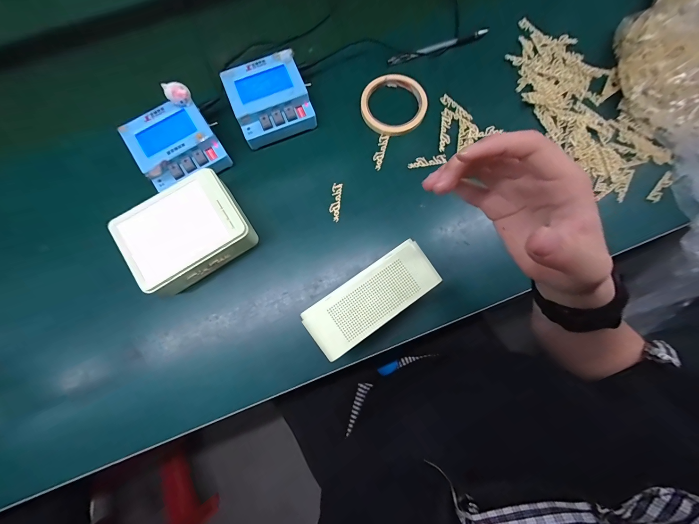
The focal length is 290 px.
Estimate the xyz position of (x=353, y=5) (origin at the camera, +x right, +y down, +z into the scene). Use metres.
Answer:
(0.007, -0.461, 0.527)

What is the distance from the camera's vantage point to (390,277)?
29.1cm

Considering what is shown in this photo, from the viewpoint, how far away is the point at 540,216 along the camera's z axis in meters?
0.190

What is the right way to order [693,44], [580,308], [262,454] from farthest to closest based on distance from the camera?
[262,454], [693,44], [580,308]

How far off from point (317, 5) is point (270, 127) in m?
0.338

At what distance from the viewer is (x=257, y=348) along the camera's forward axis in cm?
37.9

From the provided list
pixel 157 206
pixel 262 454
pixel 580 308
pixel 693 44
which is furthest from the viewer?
pixel 262 454

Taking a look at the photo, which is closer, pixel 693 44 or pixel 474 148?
pixel 474 148

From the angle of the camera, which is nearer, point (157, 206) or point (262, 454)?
point (157, 206)

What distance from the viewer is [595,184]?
0.418m

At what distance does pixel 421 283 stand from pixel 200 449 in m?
1.205

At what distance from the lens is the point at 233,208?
35.7cm

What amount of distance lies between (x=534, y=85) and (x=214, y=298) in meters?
0.554

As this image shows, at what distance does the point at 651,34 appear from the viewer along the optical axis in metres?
0.397

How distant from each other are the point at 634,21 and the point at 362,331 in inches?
23.09

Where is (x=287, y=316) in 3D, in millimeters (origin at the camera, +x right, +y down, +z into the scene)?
(-82, 72, 386)

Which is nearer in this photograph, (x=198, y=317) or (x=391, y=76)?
(x=198, y=317)

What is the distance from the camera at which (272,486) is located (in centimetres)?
112.1

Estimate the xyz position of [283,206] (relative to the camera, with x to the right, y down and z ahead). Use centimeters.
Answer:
(-9.3, -7.9, 41.3)

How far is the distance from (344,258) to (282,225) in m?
0.098

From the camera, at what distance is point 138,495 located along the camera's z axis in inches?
39.72

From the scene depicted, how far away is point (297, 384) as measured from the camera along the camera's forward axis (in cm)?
38.7

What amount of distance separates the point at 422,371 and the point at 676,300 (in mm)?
438
